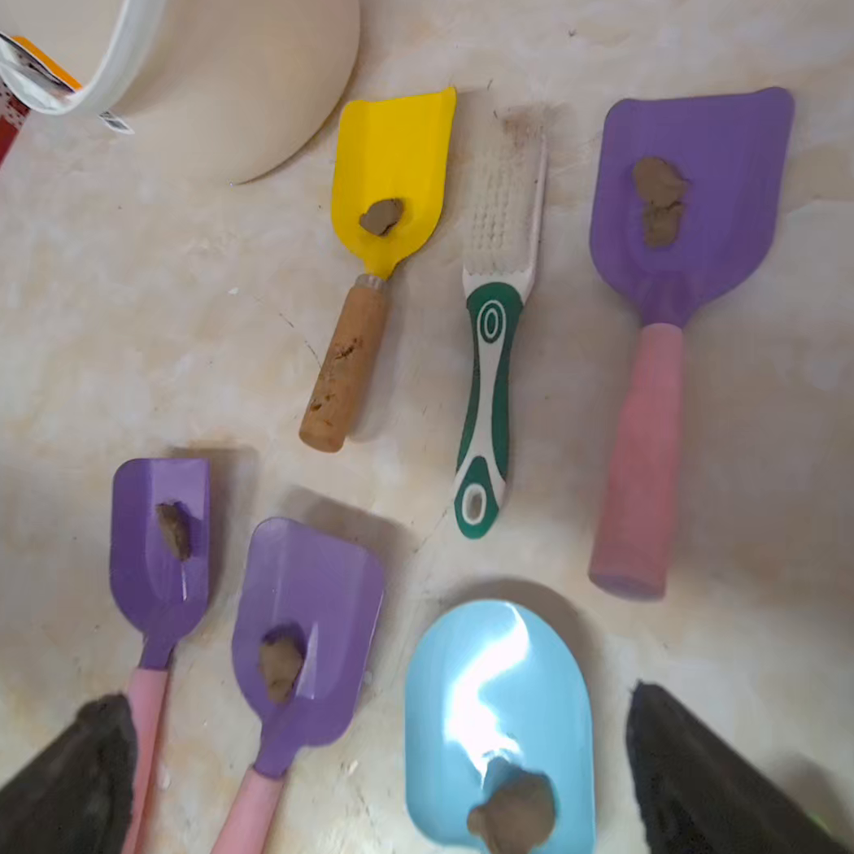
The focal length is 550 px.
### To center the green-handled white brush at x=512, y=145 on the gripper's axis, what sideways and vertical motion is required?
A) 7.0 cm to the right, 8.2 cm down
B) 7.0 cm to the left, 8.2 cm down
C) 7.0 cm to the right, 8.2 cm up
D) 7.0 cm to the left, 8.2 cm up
C

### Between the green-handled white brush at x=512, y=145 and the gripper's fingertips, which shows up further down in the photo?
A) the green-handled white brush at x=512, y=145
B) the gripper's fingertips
B

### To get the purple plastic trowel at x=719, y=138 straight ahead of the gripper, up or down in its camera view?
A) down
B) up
B

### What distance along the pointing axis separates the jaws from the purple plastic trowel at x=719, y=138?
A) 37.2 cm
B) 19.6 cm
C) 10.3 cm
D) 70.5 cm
B

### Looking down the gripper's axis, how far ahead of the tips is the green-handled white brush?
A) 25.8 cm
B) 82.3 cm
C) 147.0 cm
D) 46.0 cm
A

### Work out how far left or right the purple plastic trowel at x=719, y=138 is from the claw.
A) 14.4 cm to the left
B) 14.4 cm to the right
B

